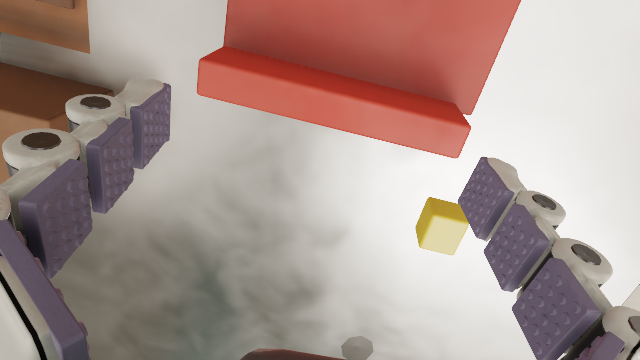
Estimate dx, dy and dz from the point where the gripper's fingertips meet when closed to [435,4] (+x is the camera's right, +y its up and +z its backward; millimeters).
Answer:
(54, 72, -39)

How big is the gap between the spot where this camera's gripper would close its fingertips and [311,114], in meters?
0.040

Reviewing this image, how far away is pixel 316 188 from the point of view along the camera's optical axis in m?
0.312

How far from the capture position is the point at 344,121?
0.184 metres

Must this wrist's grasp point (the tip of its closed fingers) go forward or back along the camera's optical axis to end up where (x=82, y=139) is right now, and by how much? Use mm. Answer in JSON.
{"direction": "back", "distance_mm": 51}

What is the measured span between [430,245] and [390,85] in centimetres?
9.5

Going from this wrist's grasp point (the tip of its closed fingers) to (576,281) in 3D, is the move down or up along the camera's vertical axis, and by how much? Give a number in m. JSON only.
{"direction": "down", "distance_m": 0.038}

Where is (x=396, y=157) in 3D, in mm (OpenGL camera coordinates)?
(57, 17, -293)

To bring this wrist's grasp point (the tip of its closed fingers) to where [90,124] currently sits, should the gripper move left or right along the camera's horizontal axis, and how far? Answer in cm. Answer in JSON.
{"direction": "left", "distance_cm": 6.4}

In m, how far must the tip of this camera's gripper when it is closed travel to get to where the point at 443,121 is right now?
0.064

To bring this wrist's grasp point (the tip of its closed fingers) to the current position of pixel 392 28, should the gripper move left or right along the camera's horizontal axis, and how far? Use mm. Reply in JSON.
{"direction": "right", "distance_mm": 34}

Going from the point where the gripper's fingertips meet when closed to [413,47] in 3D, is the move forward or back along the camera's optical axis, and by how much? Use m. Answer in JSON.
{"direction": "forward", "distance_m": 0.050}

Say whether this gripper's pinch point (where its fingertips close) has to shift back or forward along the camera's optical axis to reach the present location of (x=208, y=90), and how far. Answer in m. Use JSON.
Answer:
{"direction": "forward", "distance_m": 0.035}

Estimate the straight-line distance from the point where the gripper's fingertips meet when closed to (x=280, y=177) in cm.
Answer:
16.6

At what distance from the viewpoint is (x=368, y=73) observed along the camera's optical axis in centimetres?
20.7

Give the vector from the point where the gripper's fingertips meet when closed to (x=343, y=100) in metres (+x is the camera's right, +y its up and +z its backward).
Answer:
(0.009, 0.024, -0.030)

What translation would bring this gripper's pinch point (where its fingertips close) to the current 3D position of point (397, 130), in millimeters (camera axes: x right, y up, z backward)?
(34, 11, -35)

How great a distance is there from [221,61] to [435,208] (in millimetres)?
140

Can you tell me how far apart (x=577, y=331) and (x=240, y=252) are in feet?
0.957

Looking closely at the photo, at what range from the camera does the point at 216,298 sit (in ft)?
1.252
